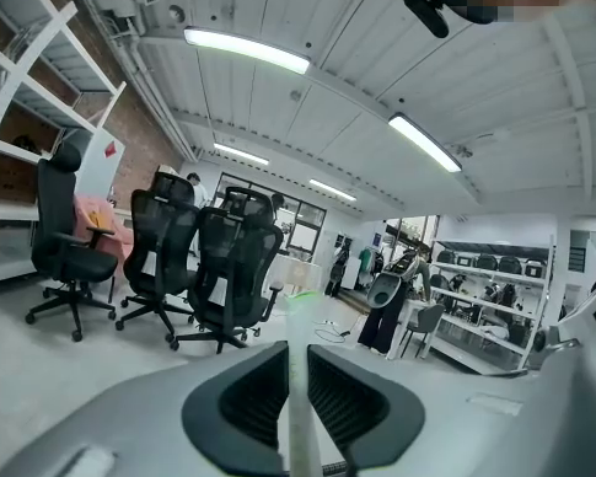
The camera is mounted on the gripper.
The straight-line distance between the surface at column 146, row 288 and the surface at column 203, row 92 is 3.08m.
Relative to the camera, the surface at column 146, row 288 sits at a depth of 1.01m.
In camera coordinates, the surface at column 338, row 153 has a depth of 3.35m.
